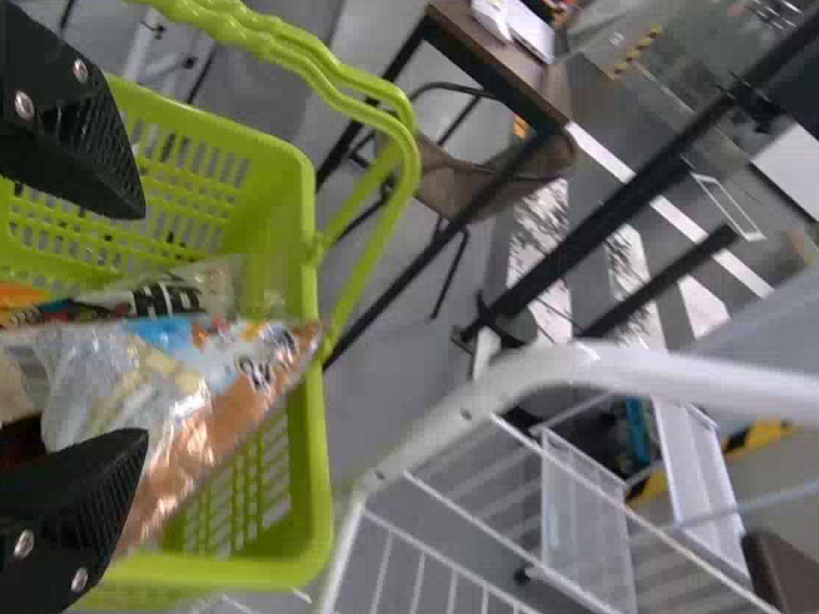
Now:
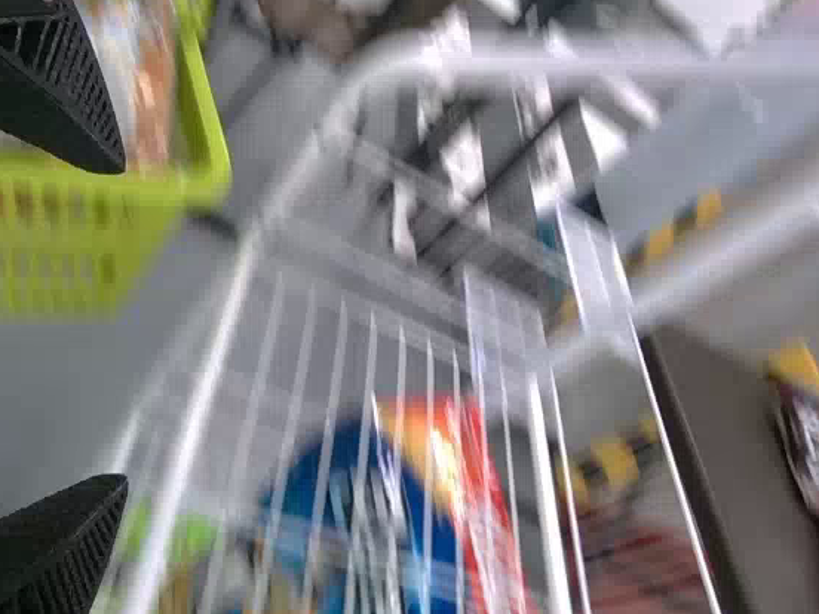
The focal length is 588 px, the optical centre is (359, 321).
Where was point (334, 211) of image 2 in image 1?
[418, 351]
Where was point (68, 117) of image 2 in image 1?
on the gripper
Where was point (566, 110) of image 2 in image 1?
[670, 285]
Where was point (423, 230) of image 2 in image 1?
hidden
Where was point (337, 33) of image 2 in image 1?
[446, 186]
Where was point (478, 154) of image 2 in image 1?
[568, 312]
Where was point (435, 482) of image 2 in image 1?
out of view
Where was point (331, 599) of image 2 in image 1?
out of view
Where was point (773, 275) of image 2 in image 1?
out of view
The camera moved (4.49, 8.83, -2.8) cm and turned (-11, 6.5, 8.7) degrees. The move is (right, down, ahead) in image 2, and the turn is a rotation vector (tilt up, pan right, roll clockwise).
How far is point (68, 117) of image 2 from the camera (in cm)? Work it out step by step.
Match in image 1: it moves with the camera, so can't triangulate
Depth by eye ~ 12.8 cm
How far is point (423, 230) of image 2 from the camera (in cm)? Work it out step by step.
Match in image 1: hidden, so can't triangulate
Depth by eye ~ 225.3 cm
